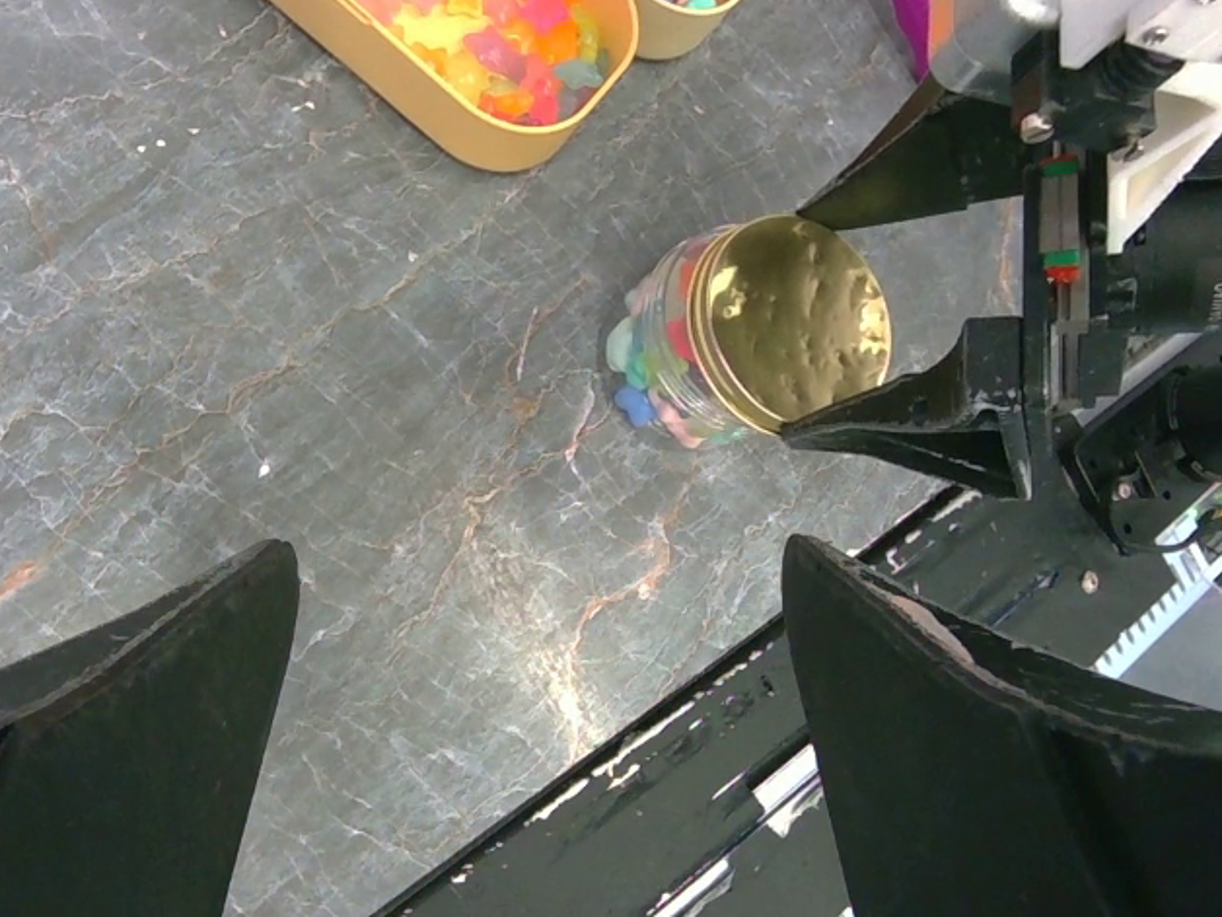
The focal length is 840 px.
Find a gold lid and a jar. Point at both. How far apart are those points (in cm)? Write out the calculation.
Gold lid: at (789, 308), depth: about 30.9 cm
Jar: at (748, 341), depth: about 30.1 cm
Gap across the image: about 2.2 cm
Depth gap = 30.9 - 30.1 = 0.8 cm
Total distance = sqrt(gap across the image^2 + depth gap^2) = sqrt(2.2^2 + 0.8^2) = 2.3 cm
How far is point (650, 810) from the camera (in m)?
0.340
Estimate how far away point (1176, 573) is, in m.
0.465
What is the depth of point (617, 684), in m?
0.346
